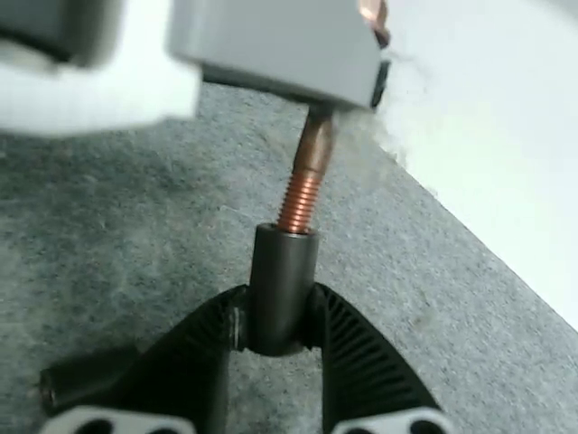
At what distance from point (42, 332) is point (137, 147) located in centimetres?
14.6

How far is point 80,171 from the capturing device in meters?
0.241

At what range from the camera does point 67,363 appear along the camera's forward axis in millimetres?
163

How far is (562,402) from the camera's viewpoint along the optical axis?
0.319m

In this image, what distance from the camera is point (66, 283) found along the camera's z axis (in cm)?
18.9

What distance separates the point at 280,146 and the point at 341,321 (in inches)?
11.44

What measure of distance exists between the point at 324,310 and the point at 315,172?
0.039 metres

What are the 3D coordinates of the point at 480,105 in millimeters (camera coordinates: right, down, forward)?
(188, -117, 425)

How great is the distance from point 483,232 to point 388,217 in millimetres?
135

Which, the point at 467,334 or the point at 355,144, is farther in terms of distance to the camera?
the point at 355,144

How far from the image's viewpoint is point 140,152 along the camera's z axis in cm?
27.9

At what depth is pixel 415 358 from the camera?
270 millimetres

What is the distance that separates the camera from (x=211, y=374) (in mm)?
87

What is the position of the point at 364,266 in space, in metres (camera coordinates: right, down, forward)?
(0.050, 0.038, 0.316)

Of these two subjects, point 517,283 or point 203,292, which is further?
point 517,283

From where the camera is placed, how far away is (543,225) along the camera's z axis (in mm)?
415

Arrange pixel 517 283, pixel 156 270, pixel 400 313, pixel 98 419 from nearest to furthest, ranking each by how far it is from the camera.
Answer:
pixel 98 419
pixel 156 270
pixel 400 313
pixel 517 283

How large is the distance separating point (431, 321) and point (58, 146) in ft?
0.917

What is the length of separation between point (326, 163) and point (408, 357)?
0.194 m

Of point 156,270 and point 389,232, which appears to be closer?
point 156,270

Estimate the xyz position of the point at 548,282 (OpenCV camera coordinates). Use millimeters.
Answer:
(257, 67, 424)

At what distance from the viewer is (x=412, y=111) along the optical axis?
473 mm

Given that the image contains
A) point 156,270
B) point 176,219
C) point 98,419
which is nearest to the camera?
point 98,419
